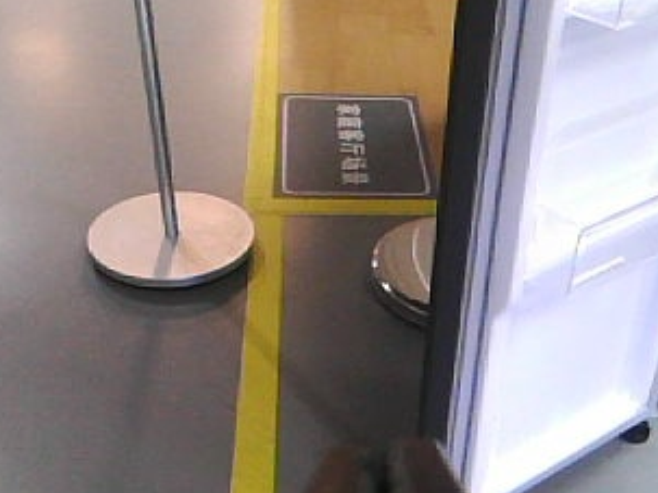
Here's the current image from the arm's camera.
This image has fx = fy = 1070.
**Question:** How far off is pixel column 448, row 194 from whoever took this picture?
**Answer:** 1.011 meters

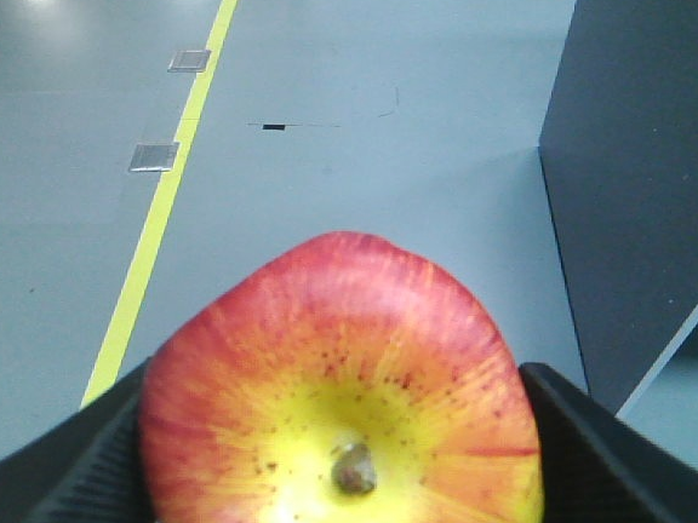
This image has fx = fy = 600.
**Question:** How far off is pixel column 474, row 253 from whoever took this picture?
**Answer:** 1.375 meters

